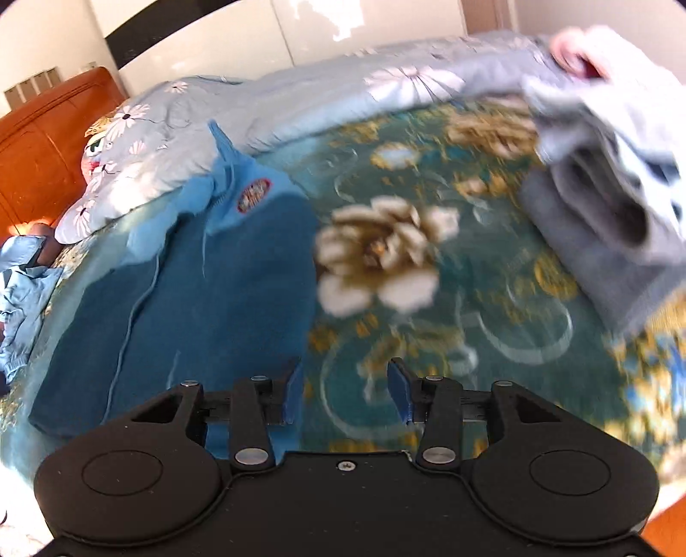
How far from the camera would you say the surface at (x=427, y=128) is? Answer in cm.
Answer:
47.1 cm
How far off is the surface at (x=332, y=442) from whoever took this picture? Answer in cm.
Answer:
19.2 cm
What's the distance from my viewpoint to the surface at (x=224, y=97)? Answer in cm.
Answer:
121.5 cm
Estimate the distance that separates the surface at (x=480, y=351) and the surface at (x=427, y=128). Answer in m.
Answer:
0.407 m
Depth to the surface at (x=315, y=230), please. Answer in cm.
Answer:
35.2 cm
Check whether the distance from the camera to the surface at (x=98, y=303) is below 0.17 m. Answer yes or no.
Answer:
no
